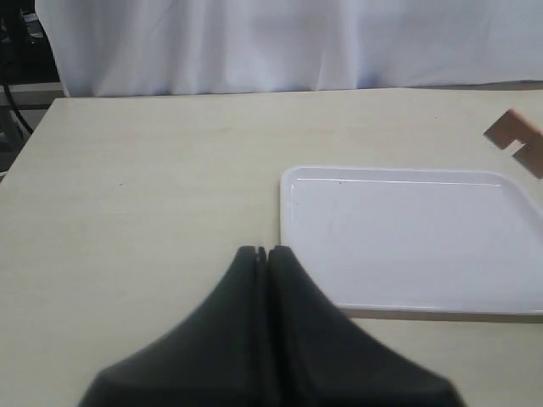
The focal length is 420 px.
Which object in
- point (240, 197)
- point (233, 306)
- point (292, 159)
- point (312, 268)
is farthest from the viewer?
point (292, 159)

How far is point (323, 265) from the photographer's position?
0.353 meters

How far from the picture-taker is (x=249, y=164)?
0.494 meters

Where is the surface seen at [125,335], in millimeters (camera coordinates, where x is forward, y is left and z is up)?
(301, 103, -108)

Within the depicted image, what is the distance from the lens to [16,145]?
27.86 inches

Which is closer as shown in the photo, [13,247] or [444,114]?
[13,247]

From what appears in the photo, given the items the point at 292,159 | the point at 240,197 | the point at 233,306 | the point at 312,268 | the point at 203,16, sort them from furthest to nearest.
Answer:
the point at 203,16
the point at 292,159
the point at 240,197
the point at 312,268
the point at 233,306

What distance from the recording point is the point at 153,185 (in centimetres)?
45.5

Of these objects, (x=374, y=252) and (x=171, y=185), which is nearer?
(x=374, y=252)

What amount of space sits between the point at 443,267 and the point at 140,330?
0.248 m

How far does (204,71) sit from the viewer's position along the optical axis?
2.094 ft

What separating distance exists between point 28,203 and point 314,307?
1.403 ft

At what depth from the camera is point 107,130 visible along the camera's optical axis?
55.8cm

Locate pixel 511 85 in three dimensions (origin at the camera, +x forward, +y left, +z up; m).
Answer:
(0.686, -0.392, 0.162)

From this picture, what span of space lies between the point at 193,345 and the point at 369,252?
0.318 m

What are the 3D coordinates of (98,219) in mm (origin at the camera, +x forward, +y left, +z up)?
(409, 166, -34)

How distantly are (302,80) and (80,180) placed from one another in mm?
367

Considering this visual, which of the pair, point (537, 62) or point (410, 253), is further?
point (537, 62)

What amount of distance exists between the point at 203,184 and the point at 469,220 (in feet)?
0.898

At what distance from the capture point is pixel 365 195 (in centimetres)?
43.8

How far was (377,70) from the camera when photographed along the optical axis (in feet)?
2.195

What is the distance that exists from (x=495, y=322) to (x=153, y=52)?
0.542 metres

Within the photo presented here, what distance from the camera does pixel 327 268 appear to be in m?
0.352
